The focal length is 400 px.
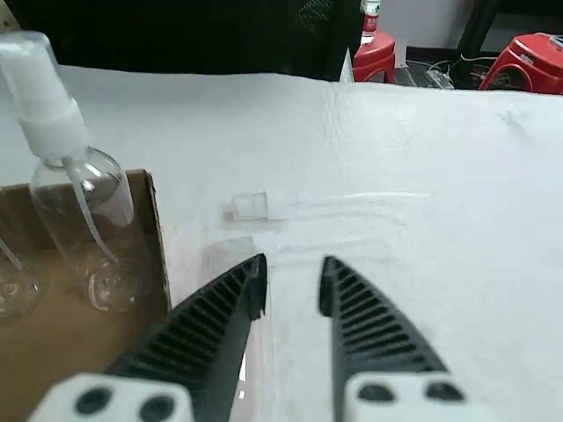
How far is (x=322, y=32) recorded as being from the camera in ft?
1.63

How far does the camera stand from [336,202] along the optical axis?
1.051ft

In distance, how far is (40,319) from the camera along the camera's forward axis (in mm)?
227

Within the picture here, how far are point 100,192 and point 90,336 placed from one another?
9.4 cm

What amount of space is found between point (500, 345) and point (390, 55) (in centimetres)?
108.4

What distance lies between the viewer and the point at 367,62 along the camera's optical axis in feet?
3.68

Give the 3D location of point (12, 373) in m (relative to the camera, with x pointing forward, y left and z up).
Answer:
(0.206, 0.144, -0.085)

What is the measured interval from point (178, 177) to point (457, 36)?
1.61m

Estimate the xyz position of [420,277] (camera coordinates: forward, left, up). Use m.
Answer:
(0.276, -0.092, -0.046)

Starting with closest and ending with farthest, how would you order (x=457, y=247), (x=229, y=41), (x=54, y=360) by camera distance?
(x=54, y=360) < (x=457, y=247) < (x=229, y=41)

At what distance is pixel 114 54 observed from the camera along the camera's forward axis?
19.83 inches

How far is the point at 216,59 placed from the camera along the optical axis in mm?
508

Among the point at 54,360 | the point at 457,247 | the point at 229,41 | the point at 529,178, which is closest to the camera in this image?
the point at 54,360

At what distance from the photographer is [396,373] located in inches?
3.27

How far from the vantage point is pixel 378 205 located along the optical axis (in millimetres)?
323

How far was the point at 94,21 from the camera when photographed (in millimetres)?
470

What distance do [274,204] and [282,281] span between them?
70 mm

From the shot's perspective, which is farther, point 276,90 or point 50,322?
point 276,90

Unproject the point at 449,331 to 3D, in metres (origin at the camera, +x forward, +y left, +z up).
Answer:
(0.249, -0.101, -0.075)

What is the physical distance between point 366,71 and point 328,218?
95.0 centimetres

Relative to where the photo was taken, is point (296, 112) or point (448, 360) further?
point (296, 112)

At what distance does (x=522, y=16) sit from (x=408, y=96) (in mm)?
1546

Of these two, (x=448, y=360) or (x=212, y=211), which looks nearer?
(x=448, y=360)
